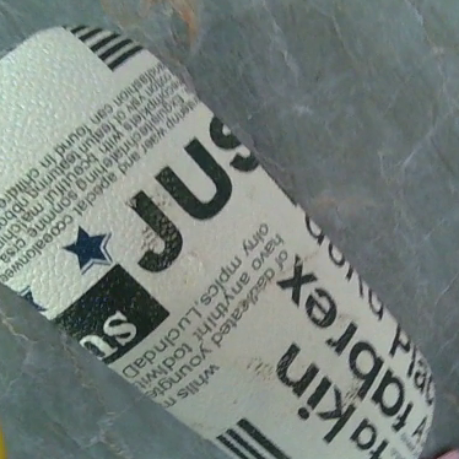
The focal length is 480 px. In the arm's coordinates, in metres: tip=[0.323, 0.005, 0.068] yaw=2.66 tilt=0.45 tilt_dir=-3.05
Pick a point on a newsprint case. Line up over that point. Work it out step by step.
Newsprint case: pixel (177, 268)
Going straight down, the gripper lands at: (208, 392)
Error right in the image ~ -0.006 m
Error up in the image ~ 0.029 m
Image right, in the arm's axes = (cos(yaw), sin(yaw)) = (cos(2.66), sin(2.66)) = (-0.886, 0.463)
Image up, in the arm's axes = (-sin(yaw), cos(yaw)) = (-0.463, -0.886)
Move = error right * image right + error up * image up = -0.006 * (-0.886, 0.463) + 0.029 * (-0.463, -0.886) = (-0.008, -0.028) m
Goal = tip + move = (0.323, 0.005) + (-0.008, -0.028) = (0.315, -0.023) m
Length of the move = sqrt((-0.008)**2 + (-0.028)**2) = 0.029 m
Lined up already (within 0.02 m)? 0.029 >= 0.02, so no
